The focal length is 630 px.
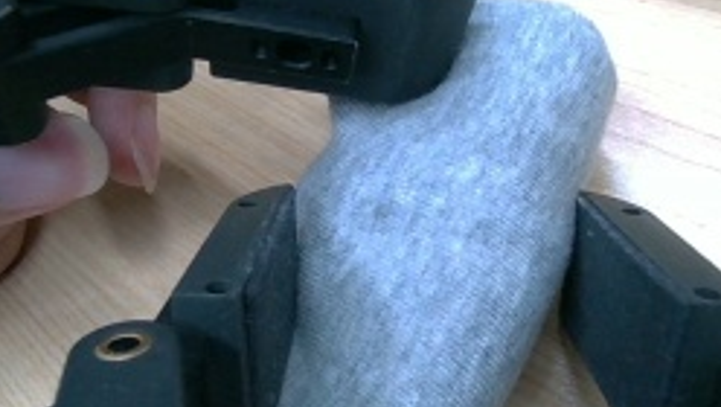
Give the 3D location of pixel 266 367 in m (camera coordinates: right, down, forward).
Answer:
(-0.011, 0.019, 0.073)

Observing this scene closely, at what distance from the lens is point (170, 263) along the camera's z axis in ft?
0.466

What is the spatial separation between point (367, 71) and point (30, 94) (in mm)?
47

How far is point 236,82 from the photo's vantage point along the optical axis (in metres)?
0.165

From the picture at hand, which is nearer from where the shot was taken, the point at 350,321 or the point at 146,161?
the point at 350,321

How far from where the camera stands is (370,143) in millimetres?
102

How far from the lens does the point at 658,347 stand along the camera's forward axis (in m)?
0.070

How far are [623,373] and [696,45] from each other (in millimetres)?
78

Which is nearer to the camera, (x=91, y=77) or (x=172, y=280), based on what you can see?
(x=91, y=77)

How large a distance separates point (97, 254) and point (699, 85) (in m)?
0.136

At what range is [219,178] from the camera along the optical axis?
0.492 feet

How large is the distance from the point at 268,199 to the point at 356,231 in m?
0.013

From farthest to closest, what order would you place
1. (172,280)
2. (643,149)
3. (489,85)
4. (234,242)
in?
(172,280), (643,149), (489,85), (234,242)

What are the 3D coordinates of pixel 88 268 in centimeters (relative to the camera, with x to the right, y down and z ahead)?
(-6.4, 1.5, 15.0)

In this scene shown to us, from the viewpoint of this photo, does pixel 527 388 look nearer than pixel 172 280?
Yes

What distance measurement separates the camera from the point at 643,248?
0.252 ft

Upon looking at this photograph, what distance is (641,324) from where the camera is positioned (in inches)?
2.91

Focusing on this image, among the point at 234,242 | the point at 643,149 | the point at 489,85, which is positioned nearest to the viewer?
the point at 234,242

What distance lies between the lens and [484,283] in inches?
3.36

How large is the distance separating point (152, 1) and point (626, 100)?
8.9 cm

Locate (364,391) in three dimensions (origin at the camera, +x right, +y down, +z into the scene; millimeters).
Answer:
(1, 24, 80)

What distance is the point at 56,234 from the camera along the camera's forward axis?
15.9 cm
